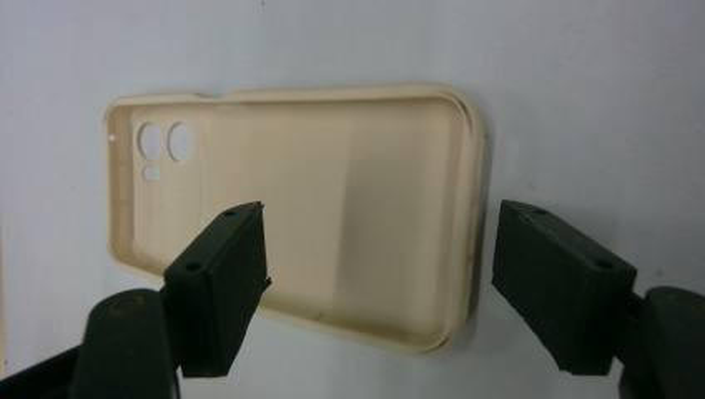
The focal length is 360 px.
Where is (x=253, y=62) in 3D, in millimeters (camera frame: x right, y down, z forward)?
(-38, -54, 140)

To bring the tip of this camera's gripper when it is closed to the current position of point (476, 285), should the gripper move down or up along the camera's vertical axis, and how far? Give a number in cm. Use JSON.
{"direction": "down", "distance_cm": 1.9}

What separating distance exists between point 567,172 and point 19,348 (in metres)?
0.347

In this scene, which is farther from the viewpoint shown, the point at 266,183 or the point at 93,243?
the point at 93,243

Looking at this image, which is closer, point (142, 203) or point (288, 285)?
point (288, 285)

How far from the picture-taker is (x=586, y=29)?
92 mm

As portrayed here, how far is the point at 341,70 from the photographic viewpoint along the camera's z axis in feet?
0.407

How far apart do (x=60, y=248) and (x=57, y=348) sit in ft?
0.217

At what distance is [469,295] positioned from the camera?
110 millimetres

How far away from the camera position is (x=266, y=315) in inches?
5.59

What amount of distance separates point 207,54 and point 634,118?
151 millimetres

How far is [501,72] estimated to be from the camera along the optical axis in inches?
4.01

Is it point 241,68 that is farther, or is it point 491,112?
point 241,68

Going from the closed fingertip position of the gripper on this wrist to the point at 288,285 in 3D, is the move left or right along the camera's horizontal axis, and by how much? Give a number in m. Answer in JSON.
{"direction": "left", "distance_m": 0.034}

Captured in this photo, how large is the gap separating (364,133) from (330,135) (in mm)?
14

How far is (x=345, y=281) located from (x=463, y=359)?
46mm

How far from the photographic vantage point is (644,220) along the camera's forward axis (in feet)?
0.295

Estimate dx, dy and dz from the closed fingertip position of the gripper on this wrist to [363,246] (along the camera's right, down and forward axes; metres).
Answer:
(-0.006, 0.009, 0.012)

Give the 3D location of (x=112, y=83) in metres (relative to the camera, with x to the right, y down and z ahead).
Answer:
(-0.122, -0.059, 0.182)

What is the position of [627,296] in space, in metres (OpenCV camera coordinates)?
(0.047, 0.017, 0.061)

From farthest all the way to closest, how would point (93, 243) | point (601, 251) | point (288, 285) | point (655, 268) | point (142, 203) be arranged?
point (93, 243), point (142, 203), point (288, 285), point (655, 268), point (601, 251)

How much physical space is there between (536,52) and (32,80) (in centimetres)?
27.3

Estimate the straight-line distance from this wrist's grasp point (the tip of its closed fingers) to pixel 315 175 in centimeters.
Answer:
3.4

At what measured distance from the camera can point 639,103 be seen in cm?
8.9

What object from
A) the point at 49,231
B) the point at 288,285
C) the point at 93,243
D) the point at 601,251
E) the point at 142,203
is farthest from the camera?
the point at 49,231

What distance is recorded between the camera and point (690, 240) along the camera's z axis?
3.39 inches

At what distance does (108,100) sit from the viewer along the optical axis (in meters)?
0.184
